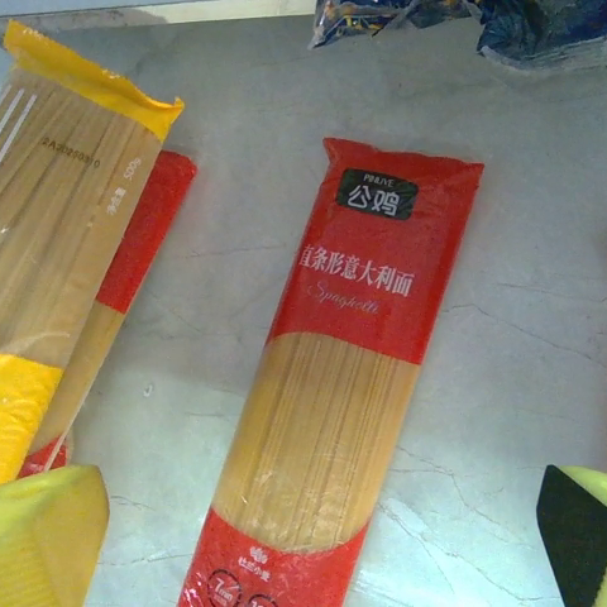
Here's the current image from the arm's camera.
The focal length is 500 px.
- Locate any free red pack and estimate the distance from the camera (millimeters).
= x=348, y=367, 244 millimeters
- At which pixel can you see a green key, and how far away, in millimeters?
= Can't see any green key
